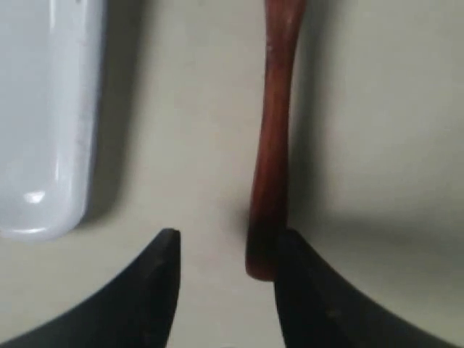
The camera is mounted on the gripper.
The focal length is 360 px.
If the white tray seen at x=51, y=109 swapped spots with whatever lies at the centre of the frame, would the centre item head right or left?
left
Would the horizontal pixel coordinate of the centre be smaller than that of the white tray seen at x=51, y=109?
no
